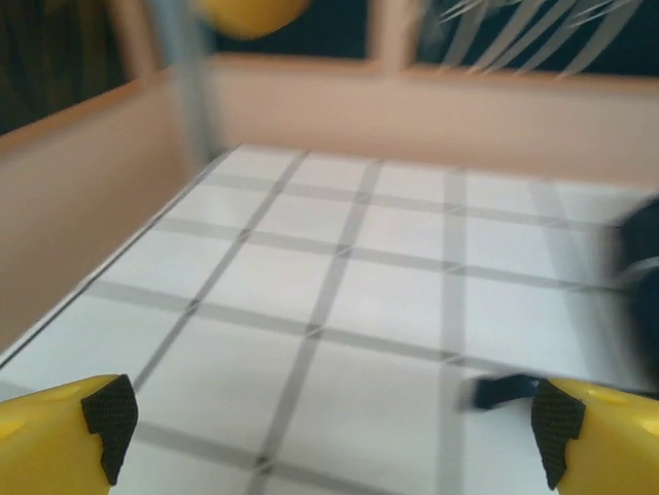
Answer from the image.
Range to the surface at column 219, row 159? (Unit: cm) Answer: about 54.4 centimetres
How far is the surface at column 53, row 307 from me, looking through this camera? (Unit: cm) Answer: about 32.4 centimetres
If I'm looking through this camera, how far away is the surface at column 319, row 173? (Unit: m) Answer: about 0.508 metres
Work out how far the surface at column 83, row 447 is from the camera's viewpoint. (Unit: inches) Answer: about 3.0 inches
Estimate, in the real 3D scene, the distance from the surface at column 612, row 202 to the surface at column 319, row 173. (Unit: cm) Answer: about 33.4 centimetres
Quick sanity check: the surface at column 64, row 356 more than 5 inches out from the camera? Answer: yes
